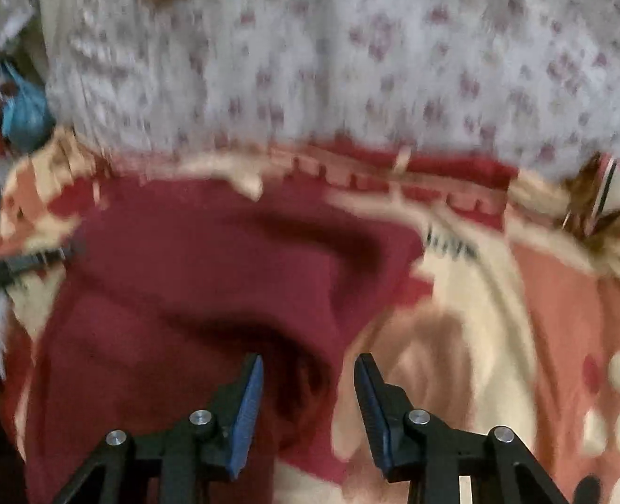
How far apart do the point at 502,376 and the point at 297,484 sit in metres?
0.146

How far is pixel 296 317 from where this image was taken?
162mm

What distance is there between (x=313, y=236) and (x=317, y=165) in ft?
0.478

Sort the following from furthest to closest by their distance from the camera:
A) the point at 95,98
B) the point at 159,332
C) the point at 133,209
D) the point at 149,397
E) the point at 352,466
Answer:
1. the point at 95,98
2. the point at 133,209
3. the point at 159,332
4. the point at 149,397
5. the point at 352,466

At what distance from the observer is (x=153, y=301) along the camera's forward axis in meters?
0.210

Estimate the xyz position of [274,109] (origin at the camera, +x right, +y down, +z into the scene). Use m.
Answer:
(-0.046, -0.190, 0.352)

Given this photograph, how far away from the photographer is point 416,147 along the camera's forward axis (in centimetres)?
31.0

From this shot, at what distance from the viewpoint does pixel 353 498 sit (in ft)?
0.372

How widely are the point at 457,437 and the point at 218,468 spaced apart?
0.066 metres

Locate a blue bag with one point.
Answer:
(26, 110)

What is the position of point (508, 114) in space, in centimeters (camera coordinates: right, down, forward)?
(23.1, -17.0, 25.4)

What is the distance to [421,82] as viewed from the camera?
0.281 meters

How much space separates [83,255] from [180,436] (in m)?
0.291

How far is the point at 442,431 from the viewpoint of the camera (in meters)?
0.062

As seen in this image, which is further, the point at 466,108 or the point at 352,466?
the point at 466,108

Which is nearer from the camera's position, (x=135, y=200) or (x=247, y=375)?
(x=247, y=375)

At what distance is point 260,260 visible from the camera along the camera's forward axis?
0.209m

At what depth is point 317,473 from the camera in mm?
125
